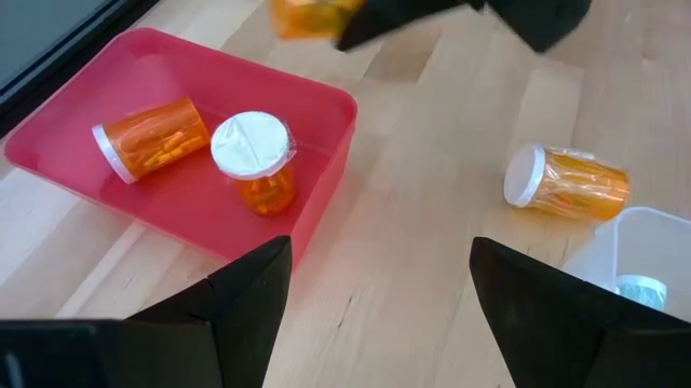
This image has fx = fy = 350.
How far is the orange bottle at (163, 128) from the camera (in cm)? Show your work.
Real size ≈ 6.7 cm
Edge pixels: (106, 158), (197, 112)
Apparent size = √((197 − 106)² + (158 − 112)²) = 102 px
Distance = focal length × real size ÷ apparent size = 350 × 6.7 ÷ 102 = 23.0 cm
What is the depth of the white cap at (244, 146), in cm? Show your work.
Real size ≈ 4.5 cm
Edge pixels: (211, 154), (288, 137)
Apparent size = √((288 − 211)² + (154 − 137)²) = 79 px
Distance = focal length × real size ÷ apparent size = 350 × 4.5 ÷ 79 = 19.9 cm
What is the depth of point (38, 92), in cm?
29.6
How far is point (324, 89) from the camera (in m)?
0.227
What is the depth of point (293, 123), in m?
0.267
